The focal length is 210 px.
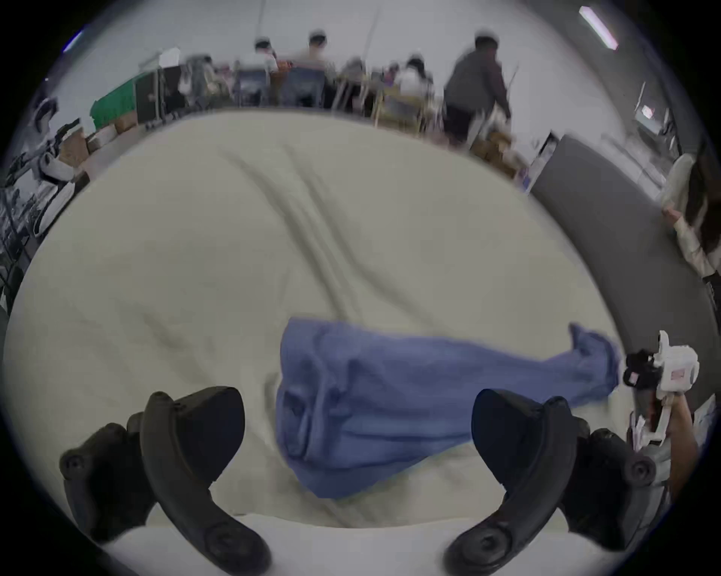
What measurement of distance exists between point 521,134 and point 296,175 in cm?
604.8

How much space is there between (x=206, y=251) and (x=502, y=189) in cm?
99.1

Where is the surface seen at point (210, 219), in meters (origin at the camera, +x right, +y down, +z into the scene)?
(-0.197, -0.091, 0.224)

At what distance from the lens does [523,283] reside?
0.334m

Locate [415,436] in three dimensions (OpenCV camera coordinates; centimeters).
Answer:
(4.6, 12.6, 15.1)

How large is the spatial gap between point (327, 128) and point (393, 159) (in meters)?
0.260

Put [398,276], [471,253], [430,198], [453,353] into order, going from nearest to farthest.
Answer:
[453,353]
[398,276]
[471,253]
[430,198]

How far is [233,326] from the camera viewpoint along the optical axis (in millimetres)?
165

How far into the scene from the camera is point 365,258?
25.1 cm

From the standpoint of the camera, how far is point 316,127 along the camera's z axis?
525mm

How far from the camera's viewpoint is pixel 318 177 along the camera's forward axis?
0.334 metres

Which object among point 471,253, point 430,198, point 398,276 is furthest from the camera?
point 430,198

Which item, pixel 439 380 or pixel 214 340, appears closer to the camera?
pixel 214 340

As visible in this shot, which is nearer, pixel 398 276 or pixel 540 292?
pixel 398 276

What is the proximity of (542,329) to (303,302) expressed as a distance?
0.383 meters

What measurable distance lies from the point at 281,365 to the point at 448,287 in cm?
21.7

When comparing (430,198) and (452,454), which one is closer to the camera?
(452,454)

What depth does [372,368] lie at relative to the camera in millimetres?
175

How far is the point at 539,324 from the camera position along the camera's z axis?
0.930 feet

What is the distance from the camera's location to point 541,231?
1.920ft

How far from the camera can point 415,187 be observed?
41.0 centimetres

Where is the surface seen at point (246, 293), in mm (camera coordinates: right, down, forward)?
(-110, 4, 186)

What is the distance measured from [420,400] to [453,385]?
0.042 m
